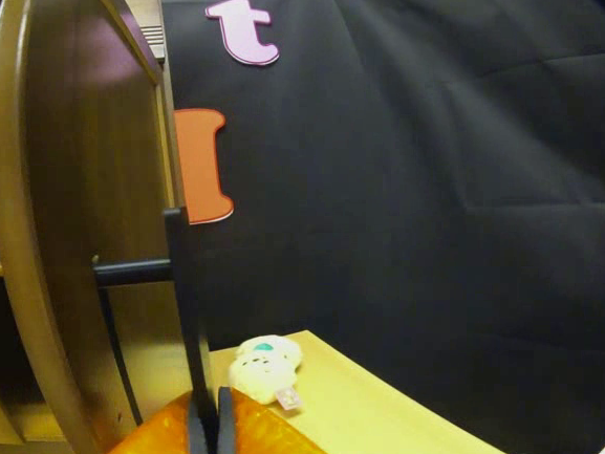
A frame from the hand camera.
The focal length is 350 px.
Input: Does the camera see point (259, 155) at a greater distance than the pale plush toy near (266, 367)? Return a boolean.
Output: True
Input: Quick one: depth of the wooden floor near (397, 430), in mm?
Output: Looks like 465 mm.
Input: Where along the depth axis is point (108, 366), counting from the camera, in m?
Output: Approximately 0.123 m.
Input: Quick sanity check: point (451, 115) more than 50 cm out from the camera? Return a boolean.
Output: True
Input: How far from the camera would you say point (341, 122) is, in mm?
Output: I'd say 1110 mm.
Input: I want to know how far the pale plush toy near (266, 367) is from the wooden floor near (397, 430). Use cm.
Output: The distance is about 29.3 cm.
